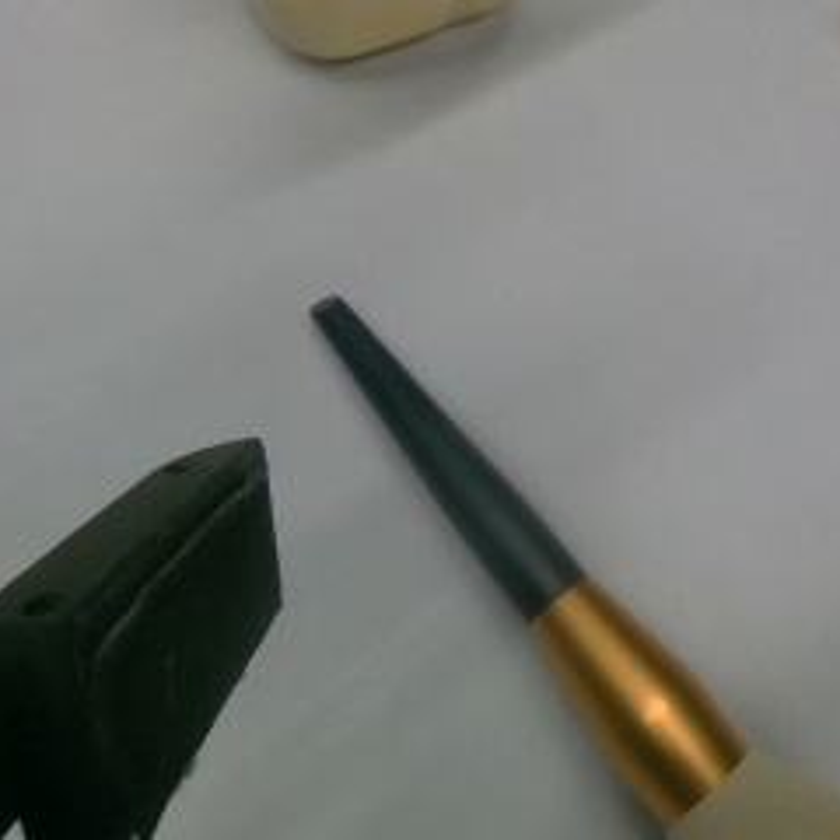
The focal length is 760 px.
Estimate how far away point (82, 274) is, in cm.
19.5
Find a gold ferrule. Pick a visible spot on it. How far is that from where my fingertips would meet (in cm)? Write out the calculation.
Where the fingertips would meet: pixel (601, 470), depth ≈ 11.4 cm
Gold ferrule: pixel (666, 736), depth ≈ 14.4 cm
Forward = object depth − fingertip depth = 14.4 − 11.4 = 3.0 cm
Right of the fingertips ≈ 1.5 cm
Down from the fingertips ≈ 5.3 cm
Total distance = √(forward² + right² + down²) = √(3.0² + 1.5² + 5.3²) = 6.3 cm
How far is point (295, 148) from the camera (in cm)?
21.6
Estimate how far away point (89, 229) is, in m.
0.199
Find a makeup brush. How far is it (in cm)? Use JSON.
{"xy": [719, 792], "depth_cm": 13.9}
